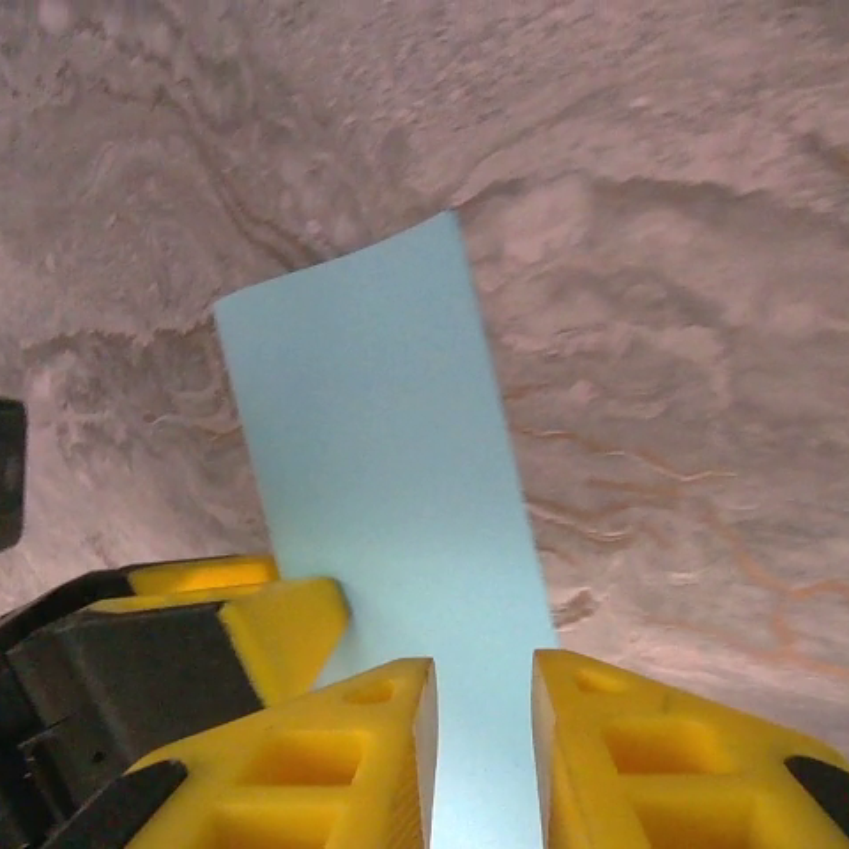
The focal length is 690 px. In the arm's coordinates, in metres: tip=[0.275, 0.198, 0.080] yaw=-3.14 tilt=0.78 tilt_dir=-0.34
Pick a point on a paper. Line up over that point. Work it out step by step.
Paper: pixel (356, 354)
Spot straight below the gripper: (704, 547)
Error right in the image ≈ -0.107 m
Error up in the image ≈ 0.034 m
Image right, in the arm's axes = (cos(yaw), sin(yaw)) = (cos(-3.14), sin(-3.14)) = (-1.000, -0.002)
Image up, in the arm's axes = (-sin(yaw), cos(yaw)) = (0.002, -1.000)
Move = error right · image right + error up · image up = -0.107 · (-1.000, -0.002) + 0.034 · (0.002, -1.000) = (0.107, -0.034) m
Goal = tip + move = (0.275, 0.198) + (0.107, -0.034) = (0.382, 0.164) m
Length of the move = √(0.107² + (-0.034)²) = 0.112 m
Lined up before moving (within 0.02 m)? 0.112 ≥ 0.02, so no
